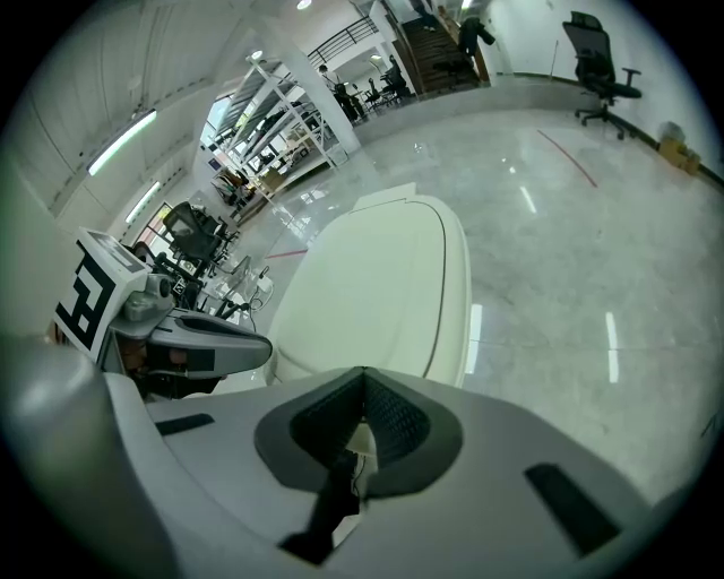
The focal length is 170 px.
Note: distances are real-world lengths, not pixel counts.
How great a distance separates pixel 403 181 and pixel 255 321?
1351mm

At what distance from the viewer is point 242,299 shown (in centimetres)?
130.5

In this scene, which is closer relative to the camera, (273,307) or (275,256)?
(273,307)

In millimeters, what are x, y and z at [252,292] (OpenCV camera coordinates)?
(-908, 46, 1250)

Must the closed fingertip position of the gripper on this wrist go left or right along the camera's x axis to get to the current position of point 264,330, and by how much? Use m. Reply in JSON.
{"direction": "left", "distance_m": 0.588}

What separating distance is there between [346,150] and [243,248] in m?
2.222

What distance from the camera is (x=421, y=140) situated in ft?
4.327

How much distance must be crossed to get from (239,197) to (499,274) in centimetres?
703.9

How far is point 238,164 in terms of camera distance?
2.561 metres

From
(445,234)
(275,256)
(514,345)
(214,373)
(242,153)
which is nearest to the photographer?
(214,373)

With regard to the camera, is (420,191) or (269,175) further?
(269,175)

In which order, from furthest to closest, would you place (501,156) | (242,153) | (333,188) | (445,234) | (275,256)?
1. (242,153)
2. (333,188)
3. (275,256)
4. (501,156)
5. (445,234)

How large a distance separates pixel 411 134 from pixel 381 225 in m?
2.279

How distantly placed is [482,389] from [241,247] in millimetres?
3384

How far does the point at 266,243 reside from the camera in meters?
1.758

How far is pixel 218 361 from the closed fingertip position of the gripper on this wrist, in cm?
10.5

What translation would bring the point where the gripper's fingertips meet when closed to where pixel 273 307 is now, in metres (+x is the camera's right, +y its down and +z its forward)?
(-0.559, 0.074, 0.879)

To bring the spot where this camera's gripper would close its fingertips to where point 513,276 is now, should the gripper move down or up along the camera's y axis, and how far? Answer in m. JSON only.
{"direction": "up", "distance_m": 0.084}

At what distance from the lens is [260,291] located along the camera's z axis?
117.8cm

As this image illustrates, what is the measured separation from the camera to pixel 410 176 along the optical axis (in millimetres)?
1004

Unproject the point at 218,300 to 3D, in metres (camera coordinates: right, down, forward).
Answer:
(-1.699, 0.159, 1.644)

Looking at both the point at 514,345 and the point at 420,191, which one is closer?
the point at 514,345

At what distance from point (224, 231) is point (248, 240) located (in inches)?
64.87

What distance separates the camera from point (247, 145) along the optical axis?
7.003 feet

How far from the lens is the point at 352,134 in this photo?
207.8 cm

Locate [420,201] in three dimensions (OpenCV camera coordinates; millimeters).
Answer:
(66, -101, 186)

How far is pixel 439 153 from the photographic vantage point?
102.4 cm
